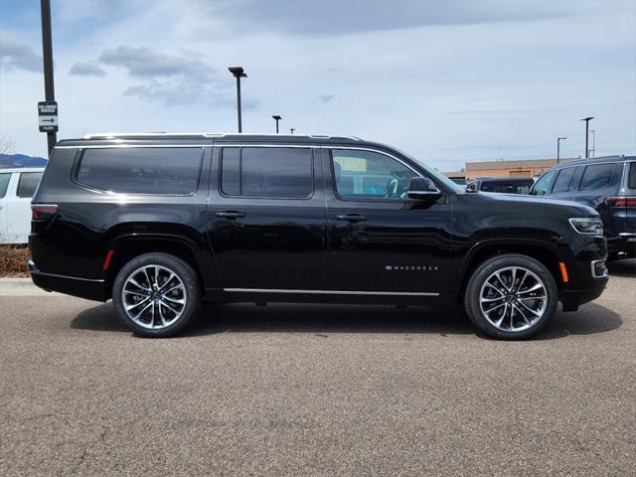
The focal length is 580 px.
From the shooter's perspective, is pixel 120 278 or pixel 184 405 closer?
pixel 184 405

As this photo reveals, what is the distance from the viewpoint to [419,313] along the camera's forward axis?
677 cm

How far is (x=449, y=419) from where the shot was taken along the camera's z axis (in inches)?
144

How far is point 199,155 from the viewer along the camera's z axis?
5734 mm

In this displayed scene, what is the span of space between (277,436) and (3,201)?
393 inches

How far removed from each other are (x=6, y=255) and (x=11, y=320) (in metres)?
3.76

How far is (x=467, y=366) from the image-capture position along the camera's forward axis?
4.75m

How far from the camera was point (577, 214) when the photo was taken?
18.2 feet

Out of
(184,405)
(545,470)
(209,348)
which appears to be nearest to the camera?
(545,470)

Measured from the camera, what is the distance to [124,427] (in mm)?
3531

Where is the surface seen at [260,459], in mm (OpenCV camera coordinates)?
(-306, 1184, 3131)

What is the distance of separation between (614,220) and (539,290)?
4.48 meters

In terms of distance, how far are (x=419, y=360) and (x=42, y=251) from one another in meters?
3.78

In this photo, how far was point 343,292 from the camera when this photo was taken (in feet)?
18.3

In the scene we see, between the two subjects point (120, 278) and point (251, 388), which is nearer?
point (251, 388)

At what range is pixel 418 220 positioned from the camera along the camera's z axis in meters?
5.48

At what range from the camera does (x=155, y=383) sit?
14.3 feet

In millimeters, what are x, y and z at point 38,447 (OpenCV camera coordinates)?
(-1562, 1168, 3266)

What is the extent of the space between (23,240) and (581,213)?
973 centimetres

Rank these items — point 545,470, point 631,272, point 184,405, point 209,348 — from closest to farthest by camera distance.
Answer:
point 545,470 < point 184,405 < point 209,348 < point 631,272

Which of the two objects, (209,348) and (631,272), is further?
(631,272)

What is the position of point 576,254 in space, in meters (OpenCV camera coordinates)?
(2.43, 0.15, 5.49)

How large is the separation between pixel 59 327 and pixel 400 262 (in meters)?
3.64
